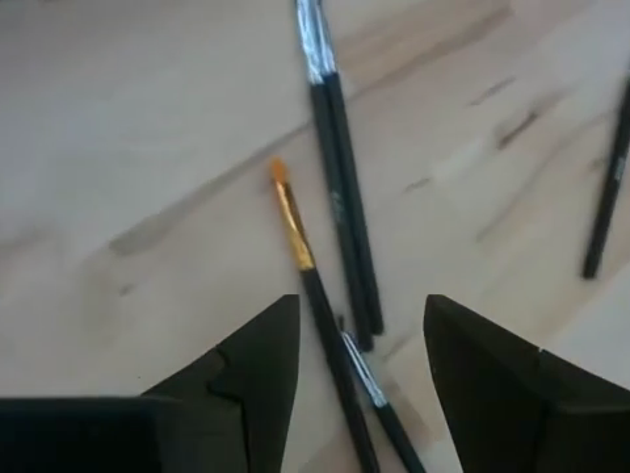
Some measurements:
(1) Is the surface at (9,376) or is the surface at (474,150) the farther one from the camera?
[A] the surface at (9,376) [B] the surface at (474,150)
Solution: [B]
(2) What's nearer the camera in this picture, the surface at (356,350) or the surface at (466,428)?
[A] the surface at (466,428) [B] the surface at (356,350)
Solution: [A]
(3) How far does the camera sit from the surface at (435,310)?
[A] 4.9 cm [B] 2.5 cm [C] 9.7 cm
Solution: [C]
